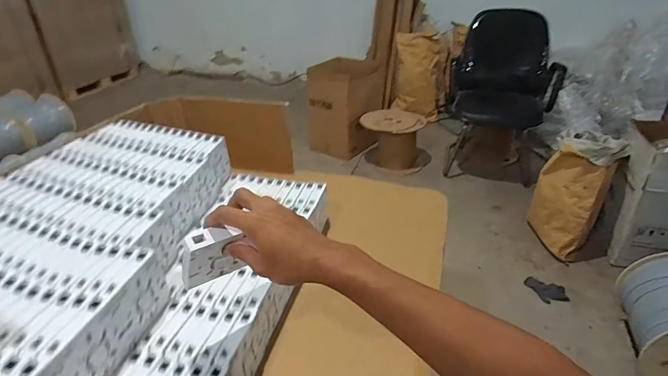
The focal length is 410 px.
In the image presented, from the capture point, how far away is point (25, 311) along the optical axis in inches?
17.94

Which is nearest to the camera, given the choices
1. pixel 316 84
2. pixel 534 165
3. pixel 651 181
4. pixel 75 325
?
pixel 75 325

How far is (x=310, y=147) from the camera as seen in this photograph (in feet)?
8.718

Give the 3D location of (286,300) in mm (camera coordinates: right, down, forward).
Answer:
(-77, 181, 656)

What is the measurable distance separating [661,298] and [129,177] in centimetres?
151.8

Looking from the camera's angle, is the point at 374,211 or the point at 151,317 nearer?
the point at 151,317

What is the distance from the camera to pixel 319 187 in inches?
32.36

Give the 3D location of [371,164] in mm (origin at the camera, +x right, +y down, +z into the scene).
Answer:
(230, -143, 2497)

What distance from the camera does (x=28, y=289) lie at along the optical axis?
19.17 inches

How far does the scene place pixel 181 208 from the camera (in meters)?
0.696

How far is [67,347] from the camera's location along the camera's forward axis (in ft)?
1.390

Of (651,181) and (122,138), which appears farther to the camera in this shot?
(651,181)

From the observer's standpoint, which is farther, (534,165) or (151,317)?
(534,165)

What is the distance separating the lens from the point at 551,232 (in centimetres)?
182.3

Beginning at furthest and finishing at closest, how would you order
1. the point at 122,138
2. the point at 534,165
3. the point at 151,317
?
1. the point at 534,165
2. the point at 122,138
3. the point at 151,317

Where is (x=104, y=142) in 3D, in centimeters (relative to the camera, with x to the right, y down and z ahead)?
(-46.9, -9.4, 83.3)

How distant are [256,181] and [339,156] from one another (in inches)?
68.51

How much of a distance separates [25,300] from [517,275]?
164.8 centimetres

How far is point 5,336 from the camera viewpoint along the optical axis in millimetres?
426

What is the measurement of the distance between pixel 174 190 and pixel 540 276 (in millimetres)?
1564

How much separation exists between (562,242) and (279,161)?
1399 mm

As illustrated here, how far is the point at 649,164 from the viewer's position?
5.066ft

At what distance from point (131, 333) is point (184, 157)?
35.3 cm
